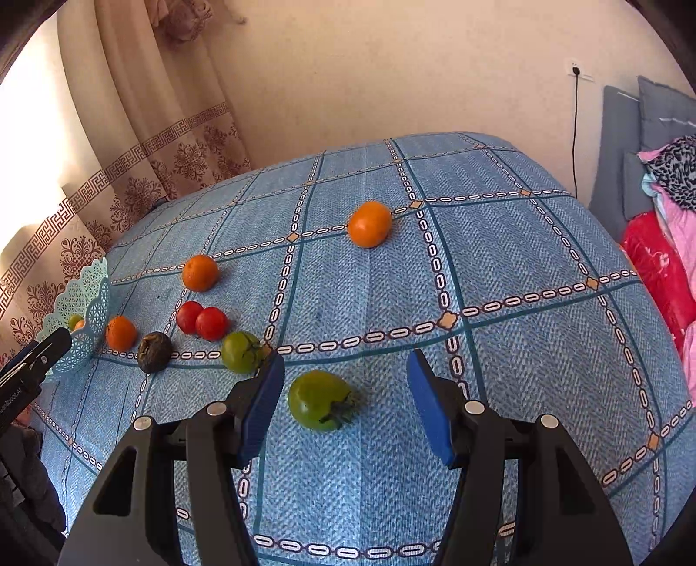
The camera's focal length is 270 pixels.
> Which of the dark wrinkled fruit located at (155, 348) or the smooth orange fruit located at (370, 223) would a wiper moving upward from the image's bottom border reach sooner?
The dark wrinkled fruit.
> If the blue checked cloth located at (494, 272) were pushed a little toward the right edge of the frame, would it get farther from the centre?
Yes.
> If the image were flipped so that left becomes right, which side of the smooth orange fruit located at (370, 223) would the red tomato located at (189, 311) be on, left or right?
Right.
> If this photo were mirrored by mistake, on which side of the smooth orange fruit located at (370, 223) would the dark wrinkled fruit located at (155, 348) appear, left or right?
Right.
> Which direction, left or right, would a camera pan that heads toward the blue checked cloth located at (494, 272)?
Right.
